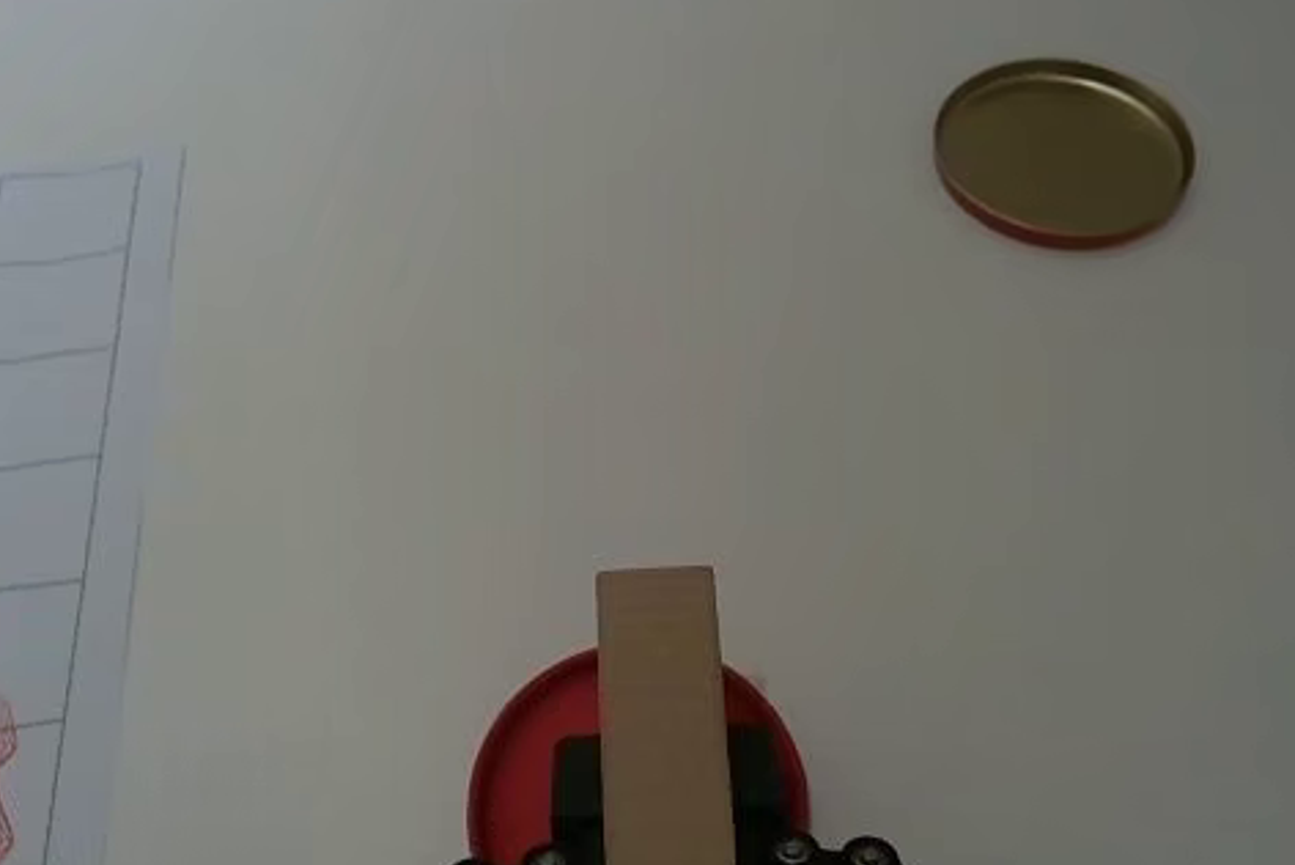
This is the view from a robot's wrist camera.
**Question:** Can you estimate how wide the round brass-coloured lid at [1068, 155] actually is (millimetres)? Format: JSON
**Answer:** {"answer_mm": 68}

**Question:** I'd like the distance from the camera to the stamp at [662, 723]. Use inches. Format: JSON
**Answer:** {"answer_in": 6.3}

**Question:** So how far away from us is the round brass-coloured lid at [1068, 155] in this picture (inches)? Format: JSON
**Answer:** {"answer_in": 11.5}

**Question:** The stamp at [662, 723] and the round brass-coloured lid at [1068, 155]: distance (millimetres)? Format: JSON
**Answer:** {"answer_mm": 215}

